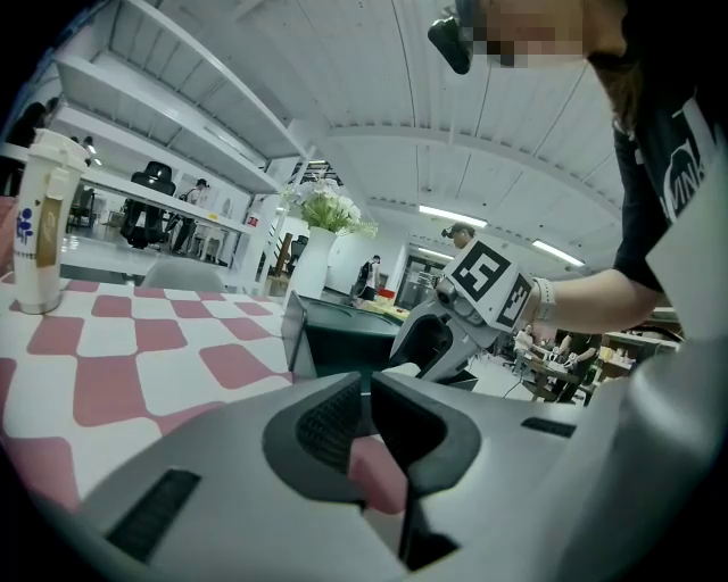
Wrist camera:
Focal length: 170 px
depth of the spot at pixel [435, 397]: 68 millimeters
depth of the spot at pixel [317, 426]: 61 millimeters
depth of the spot at pixel [464, 189]: 2375 millimeters
depth of the spot at pixel [410, 208]: 3580 millimeters
depth of the spot at pixel [316, 414]: 62 millimeters
depth of the spot at pixel [397, 314]: 1550 millimeters
real distance the spot at pixel [464, 189] to the spot at pixel [316, 414]: 3340 millimeters
the spot at pixel [410, 208] ↔ the spot at pixel [488, 317] distance: 4013 millimeters
